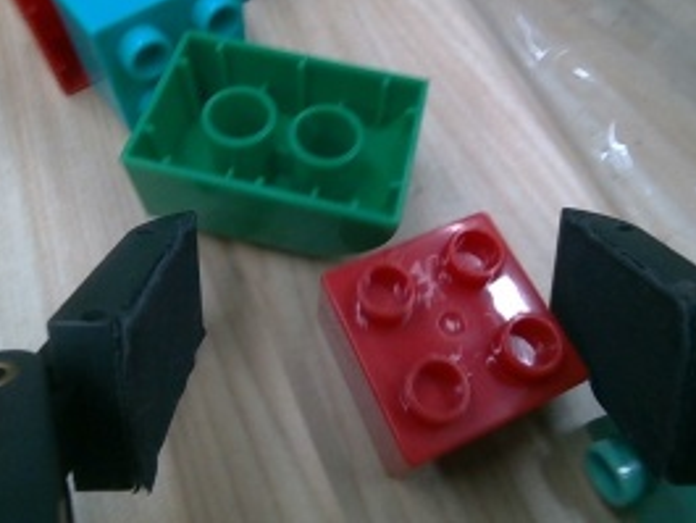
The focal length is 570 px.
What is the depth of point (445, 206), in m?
0.12
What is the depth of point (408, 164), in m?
0.10
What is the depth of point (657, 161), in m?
0.13
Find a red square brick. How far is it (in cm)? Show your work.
Position in the image: (434, 348)
Edge pixels: (410, 240), (491, 428)
Span in the image = sqrt((491 - 410)**2 + (428 - 240)**2) = 205 px
Actual span ~ 3.1 cm
Distance from the camera = focal length * actual span / span in the image = 570 * 3.1 / 205 = 8.6 cm
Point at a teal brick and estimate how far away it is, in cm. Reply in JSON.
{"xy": [145, 3], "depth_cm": 10.4}
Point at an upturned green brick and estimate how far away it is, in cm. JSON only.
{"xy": [282, 164], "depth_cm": 10.6}
